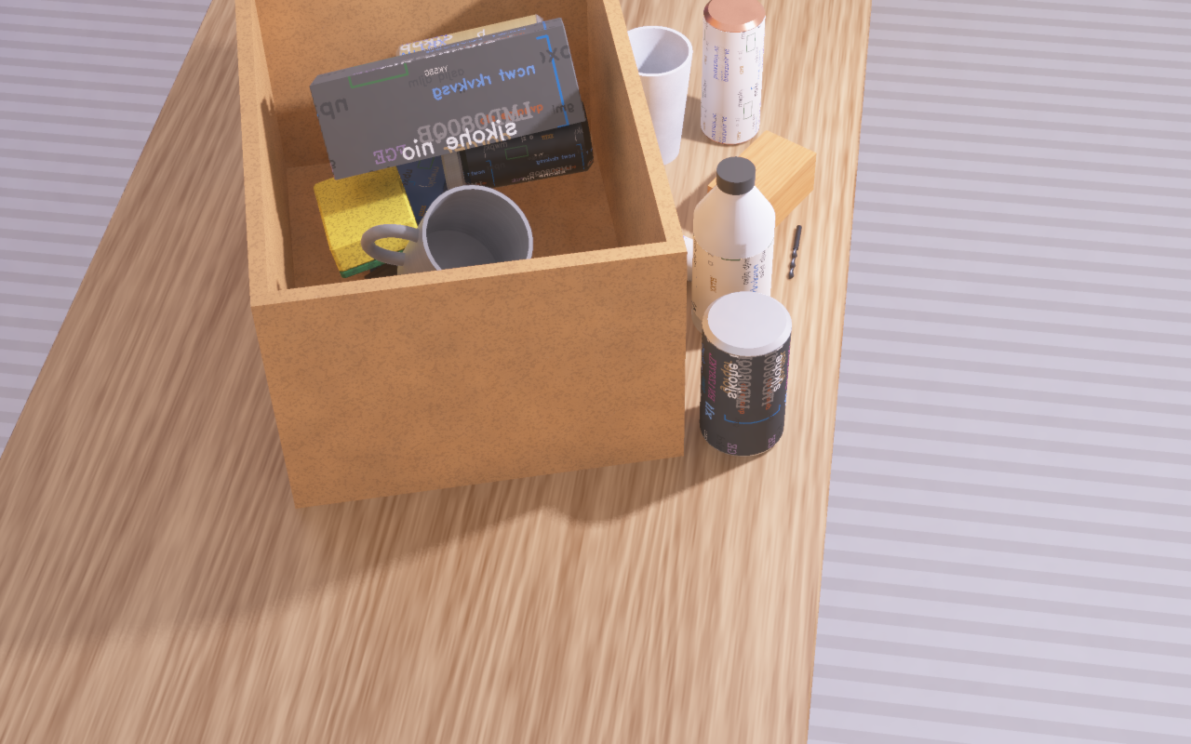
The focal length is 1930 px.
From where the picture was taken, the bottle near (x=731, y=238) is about 1.49 m away.
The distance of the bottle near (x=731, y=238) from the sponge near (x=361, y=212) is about 0.29 m.
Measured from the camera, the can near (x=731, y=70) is 1.67 m away.
